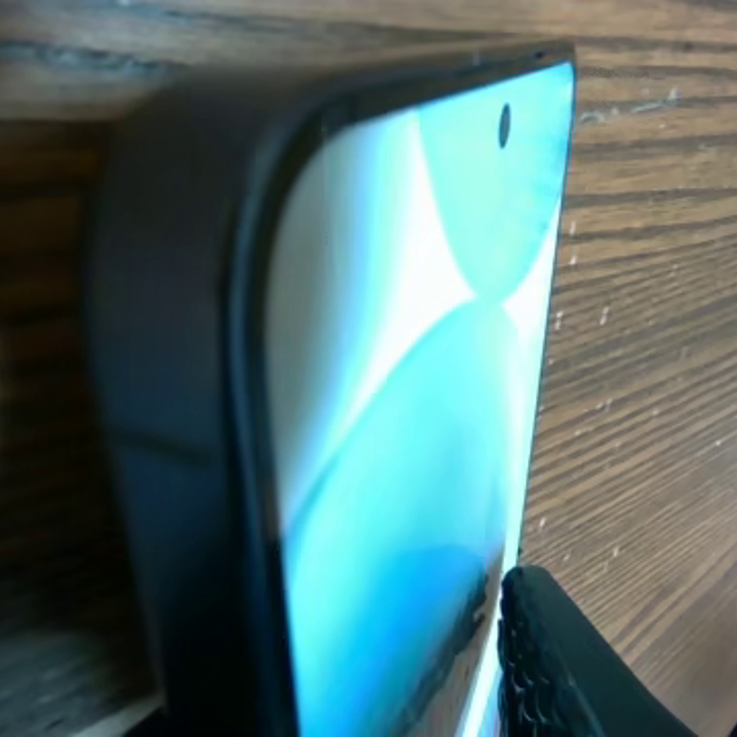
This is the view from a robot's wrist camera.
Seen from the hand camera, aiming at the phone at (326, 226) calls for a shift up.
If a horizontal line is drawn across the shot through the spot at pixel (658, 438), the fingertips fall below it.
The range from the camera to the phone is 0.06 m.
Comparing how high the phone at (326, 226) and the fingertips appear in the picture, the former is higher.
